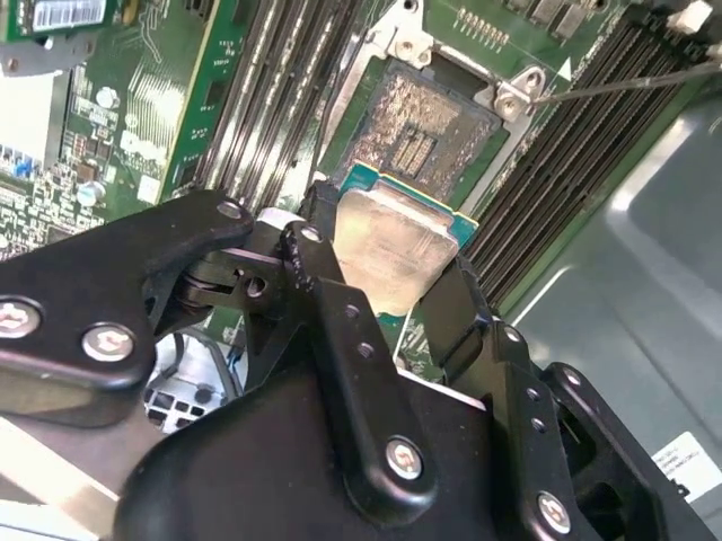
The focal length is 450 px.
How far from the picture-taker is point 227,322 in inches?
9.57

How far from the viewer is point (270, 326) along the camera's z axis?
107mm

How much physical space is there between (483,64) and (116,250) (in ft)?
0.50

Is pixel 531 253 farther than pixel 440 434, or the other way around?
pixel 531 253

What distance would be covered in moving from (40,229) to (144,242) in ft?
0.57

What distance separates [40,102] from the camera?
173 millimetres

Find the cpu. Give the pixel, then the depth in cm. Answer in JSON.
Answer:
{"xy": [389, 258], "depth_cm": 14.6}

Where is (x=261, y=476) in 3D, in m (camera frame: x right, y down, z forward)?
(-0.013, 0.027, 0.057)

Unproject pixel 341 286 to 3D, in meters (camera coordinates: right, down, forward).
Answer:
(-0.004, 0.004, 0.093)

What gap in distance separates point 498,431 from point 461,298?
0.06 metres

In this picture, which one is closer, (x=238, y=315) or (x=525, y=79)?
(x=525, y=79)

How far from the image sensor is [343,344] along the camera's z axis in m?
0.08

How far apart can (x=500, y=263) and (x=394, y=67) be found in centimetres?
10.6

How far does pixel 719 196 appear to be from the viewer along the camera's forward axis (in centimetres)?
15.9

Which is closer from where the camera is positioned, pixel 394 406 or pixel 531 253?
pixel 394 406

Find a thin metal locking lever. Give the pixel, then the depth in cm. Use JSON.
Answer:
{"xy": [643, 82], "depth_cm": 12.8}

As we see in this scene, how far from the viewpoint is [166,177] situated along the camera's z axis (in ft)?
0.53

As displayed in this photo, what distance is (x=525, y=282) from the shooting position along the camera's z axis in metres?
0.23

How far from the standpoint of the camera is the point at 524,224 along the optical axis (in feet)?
0.68
